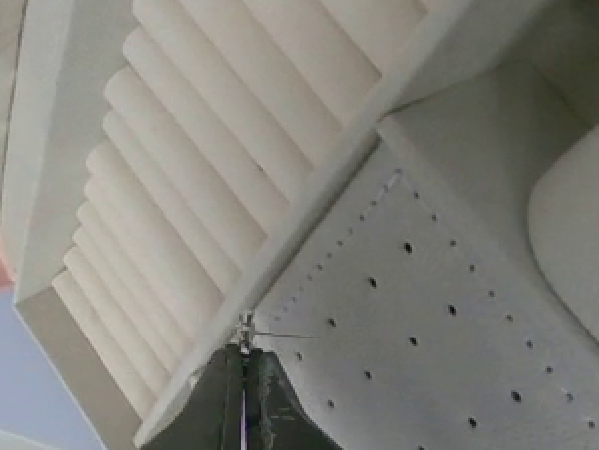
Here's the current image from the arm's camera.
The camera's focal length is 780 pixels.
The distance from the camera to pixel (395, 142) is 0.114 m.
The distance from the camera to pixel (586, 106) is 0.129 m.
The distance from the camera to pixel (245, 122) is 0.153 m.
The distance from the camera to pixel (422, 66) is 0.107 m.
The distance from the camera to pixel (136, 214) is 0.200 m.
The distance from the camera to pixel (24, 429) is 0.236 m.
